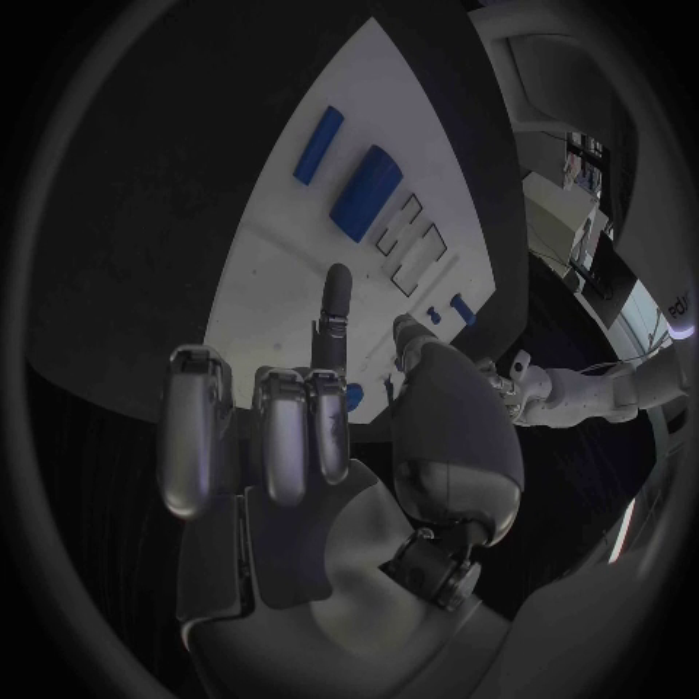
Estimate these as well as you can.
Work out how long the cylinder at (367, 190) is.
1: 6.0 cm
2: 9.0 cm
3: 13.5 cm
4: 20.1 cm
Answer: 1
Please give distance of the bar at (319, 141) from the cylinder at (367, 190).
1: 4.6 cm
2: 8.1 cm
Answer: 1
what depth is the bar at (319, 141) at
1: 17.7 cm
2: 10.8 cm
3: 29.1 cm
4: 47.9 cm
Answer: 2
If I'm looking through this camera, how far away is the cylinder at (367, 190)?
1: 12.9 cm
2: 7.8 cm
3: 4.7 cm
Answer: 1
